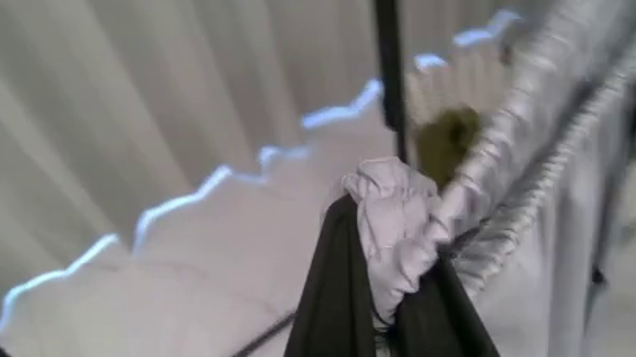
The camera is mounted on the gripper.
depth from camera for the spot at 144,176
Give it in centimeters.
Depth: 143 centimeters.
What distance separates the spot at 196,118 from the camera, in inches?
Estimated at 56 inches.
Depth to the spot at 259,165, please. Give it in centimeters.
It's 154 centimeters away.
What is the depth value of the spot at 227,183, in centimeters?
About 156 centimeters.
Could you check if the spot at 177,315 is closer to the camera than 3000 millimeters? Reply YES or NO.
YES
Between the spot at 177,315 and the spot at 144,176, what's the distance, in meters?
roughly 0.41 meters
